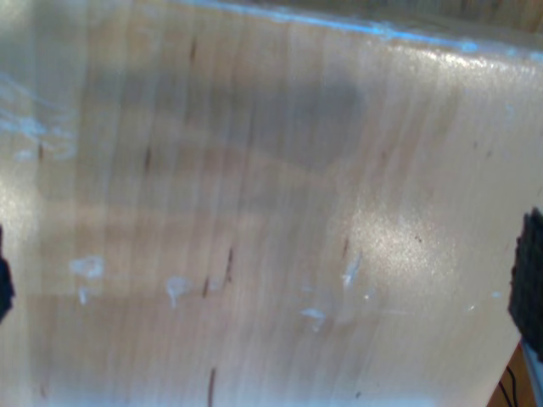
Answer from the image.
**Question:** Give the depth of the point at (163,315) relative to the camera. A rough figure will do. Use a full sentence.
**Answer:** The camera sees the point at (163,315) at a depth of 120 millimetres.

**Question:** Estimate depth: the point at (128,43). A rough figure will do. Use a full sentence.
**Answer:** The point at (128,43) has a depth from the camera of 93 millimetres.

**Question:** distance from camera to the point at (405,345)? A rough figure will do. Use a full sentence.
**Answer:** The camera is separated from the point at (405,345) by 137 millimetres.

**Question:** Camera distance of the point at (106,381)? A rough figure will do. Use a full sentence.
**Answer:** In this image, the depth of the point at (106,381) is roughly 126 millimetres.

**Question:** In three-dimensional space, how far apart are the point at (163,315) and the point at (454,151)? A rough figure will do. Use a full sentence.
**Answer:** Going straight from the point at (163,315) to the point at (454,151) covers 75 millimetres.

